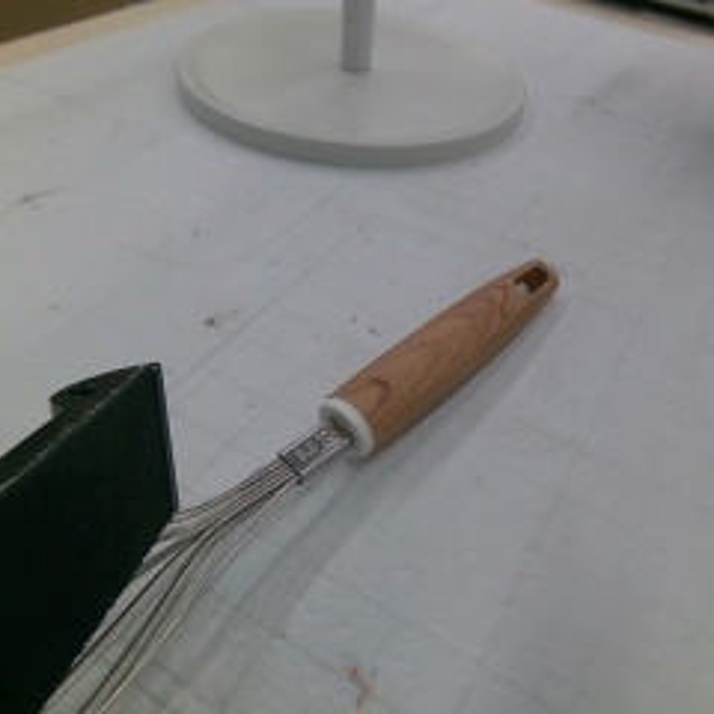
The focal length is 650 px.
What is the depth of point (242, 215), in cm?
29.4
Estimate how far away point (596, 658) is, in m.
0.164
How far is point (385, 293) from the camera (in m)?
0.265
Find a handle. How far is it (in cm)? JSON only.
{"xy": [382, 400], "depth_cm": 19.3}
